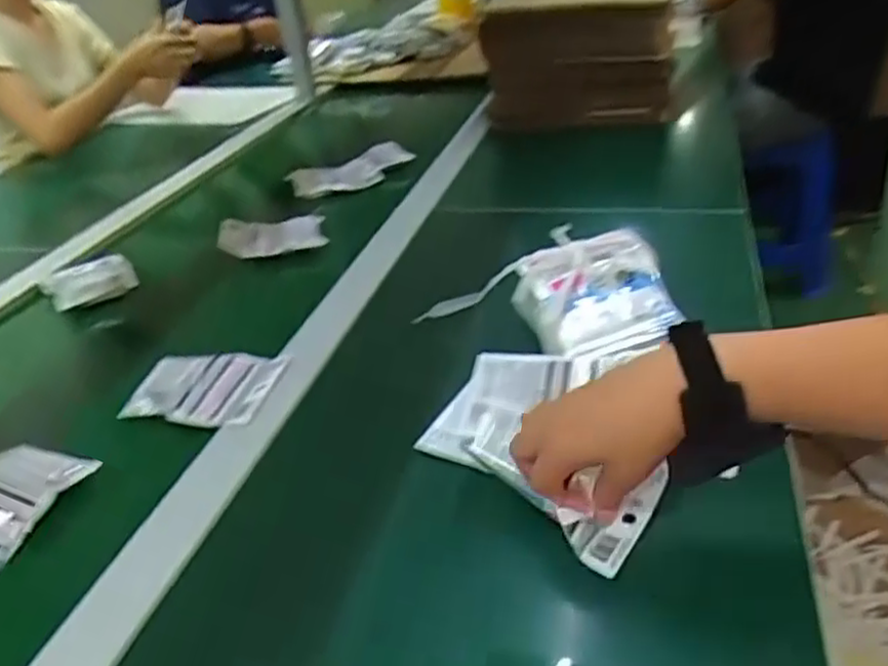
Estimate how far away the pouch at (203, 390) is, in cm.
68.1
